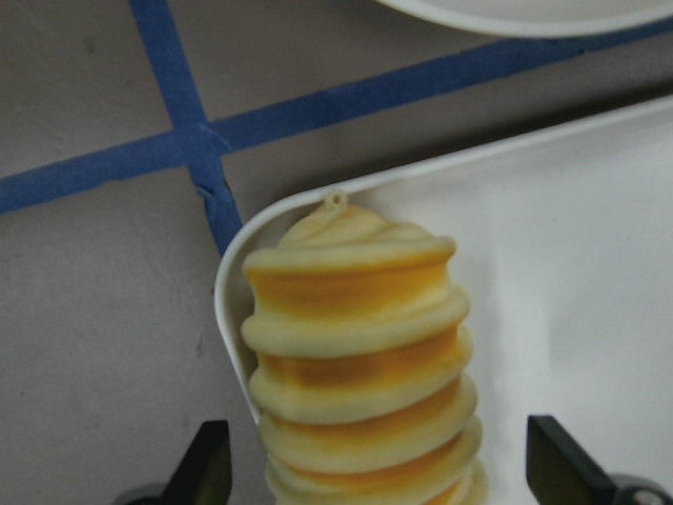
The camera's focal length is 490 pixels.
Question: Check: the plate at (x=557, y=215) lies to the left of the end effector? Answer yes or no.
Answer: No.

